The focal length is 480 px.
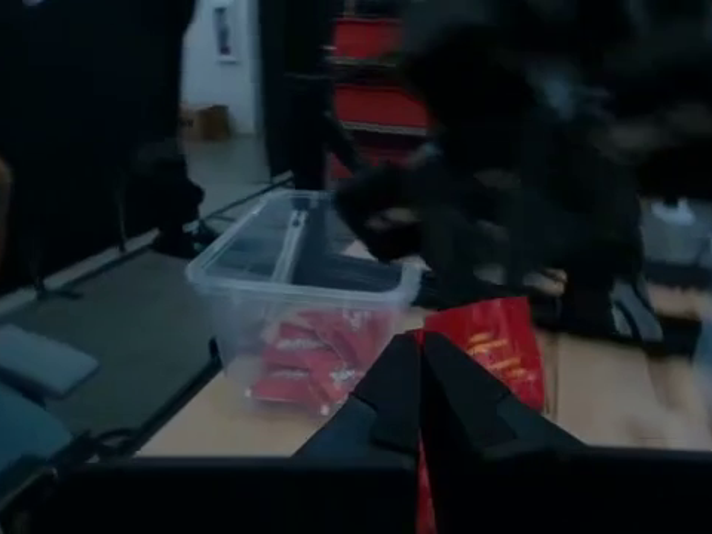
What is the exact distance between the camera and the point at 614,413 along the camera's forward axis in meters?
0.459

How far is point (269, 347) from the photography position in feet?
1.347

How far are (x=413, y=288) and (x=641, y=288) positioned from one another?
0.368 metres

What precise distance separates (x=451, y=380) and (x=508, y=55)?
18.0 centimetres

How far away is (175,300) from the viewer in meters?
2.307

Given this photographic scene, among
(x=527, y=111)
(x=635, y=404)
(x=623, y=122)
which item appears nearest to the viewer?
(x=623, y=122)

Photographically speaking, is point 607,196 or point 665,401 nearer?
point 607,196

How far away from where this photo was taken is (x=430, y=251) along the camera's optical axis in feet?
0.694

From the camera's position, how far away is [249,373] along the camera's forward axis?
43.3 centimetres

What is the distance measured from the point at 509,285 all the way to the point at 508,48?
106mm

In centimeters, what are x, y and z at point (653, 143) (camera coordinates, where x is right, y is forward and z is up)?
(12.2, 19.6, 5.1)

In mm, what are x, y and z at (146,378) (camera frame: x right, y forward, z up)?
(-772, 1775, -413)

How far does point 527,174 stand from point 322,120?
0.437m

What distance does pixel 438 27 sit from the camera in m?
0.204

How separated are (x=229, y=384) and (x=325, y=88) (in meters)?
0.362

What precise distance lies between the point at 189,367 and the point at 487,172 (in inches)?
15.81

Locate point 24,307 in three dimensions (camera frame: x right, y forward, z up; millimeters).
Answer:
(-1520, 2204, -187)

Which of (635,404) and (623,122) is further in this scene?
(635,404)

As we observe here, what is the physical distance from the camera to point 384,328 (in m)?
0.389

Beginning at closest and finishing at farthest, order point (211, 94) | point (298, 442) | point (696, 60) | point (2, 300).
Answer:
point (696, 60), point (298, 442), point (2, 300), point (211, 94)

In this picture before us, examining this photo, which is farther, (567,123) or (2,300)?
(2,300)

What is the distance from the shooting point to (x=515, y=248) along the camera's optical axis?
0.187 m

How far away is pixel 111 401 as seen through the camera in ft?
5.432
